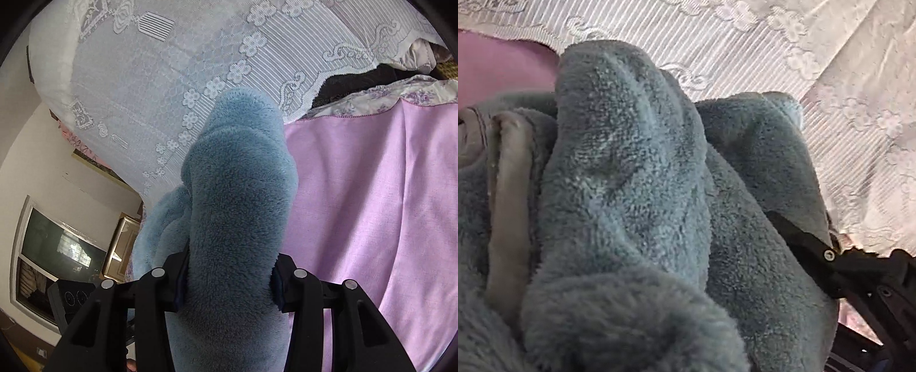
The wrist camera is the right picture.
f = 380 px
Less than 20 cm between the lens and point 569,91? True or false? true
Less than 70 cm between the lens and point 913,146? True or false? true
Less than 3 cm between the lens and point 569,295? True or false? false
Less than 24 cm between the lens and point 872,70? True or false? false
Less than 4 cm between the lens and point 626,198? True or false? false
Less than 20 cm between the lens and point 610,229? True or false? true
